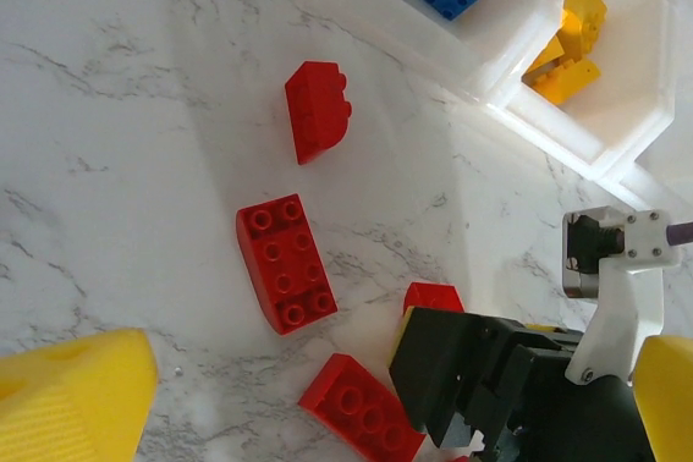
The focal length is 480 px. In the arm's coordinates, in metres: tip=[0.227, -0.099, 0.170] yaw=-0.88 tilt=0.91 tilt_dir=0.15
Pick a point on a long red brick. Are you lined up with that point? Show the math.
Long red brick: pixel (285, 262)
Spot straight below the gripper: (209, 331)
Gap right in the picture ~ 0.028 m
Gap up in the picture ~ 0.033 m
Picture right, in the arm's axes = (cos(yaw), sin(yaw)) = (cos(-0.88), sin(-0.88)) = (0.637, -0.771)
Picture up, in the arm's axes = (-sin(yaw), cos(yaw)) = (0.771, 0.637)
Move = gap right * picture right + gap up * picture up = 0.028 * (0.637, -0.771) + 0.033 * (0.771, 0.637) = (0.043, -0.001) m
New position = tip + move = (0.227, -0.099) + (0.043, -0.001) = (0.270, -0.100) m
Length of the move = sqrt(0.043**2 + (-0.001)**2) = 0.043 m
Lined up (within 0.02 m)? 0.043 >= 0.02, so no
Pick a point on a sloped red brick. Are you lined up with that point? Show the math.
Sloped red brick: pixel (317, 108)
Spot straight below the gripper: (209, 331)
Gap right in the picture ~ 0.036 m
Gap up in the picture ~ 0.111 m
Picture right, in the arm's axes = (cos(yaw), sin(yaw)) = (cos(-0.88), sin(-0.88)) = (0.637, -0.771)
Picture up, in the arm's axes = (-sin(yaw), cos(yaw)) = (0.771, 0.637)
Move = gap right * picture right + gap up * picture up = 0.036 * (0.637, -0.771) + 0.111 * (0.771, 0.637) = (0.109, 0.043) m
New position = tip + move = (0.227, -0.099) + (0.109, 0.043) = (0.336, -0.056) m
Length of the move = sqrt(0.109**2 + 0.043**2) = 0.117 m
Lined up (within 0.02 m)? 0.117 >= 0.02, so no
